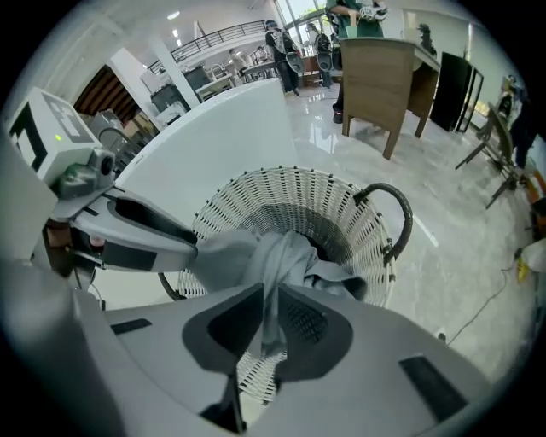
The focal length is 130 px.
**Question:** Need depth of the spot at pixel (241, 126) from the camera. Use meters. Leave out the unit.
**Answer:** 0.226

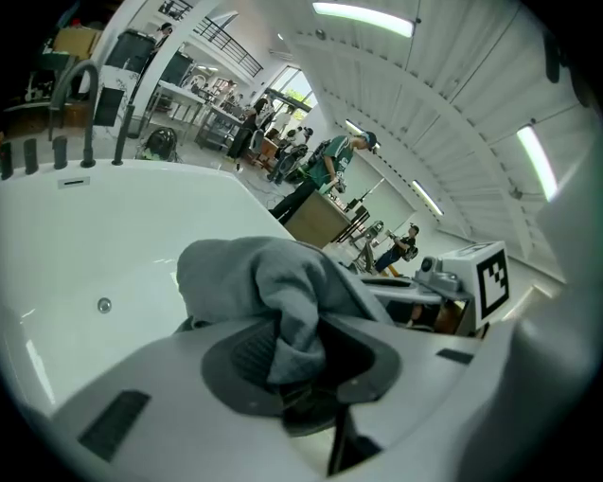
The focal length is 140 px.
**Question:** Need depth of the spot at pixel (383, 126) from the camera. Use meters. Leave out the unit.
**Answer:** 2.568

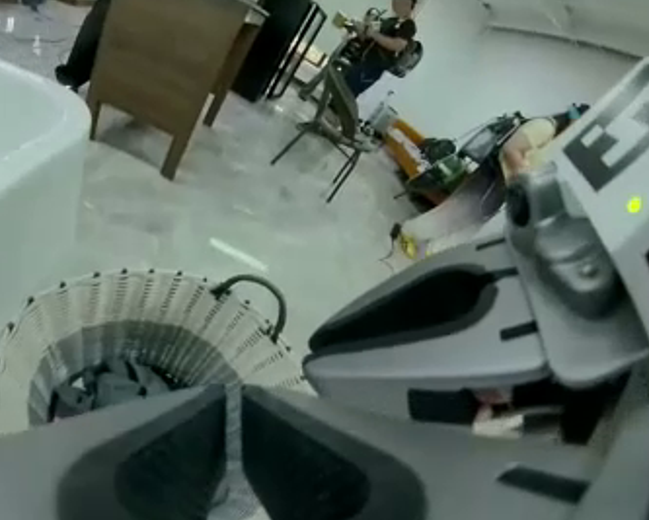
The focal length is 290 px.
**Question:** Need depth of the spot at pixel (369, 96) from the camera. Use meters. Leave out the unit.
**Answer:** 4.362

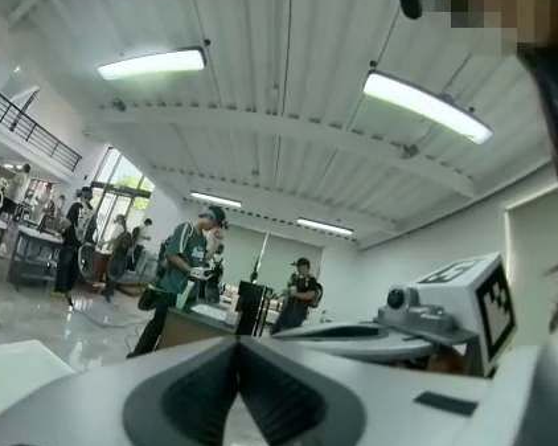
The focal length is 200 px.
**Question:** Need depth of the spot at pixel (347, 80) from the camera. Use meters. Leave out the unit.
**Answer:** 1.572

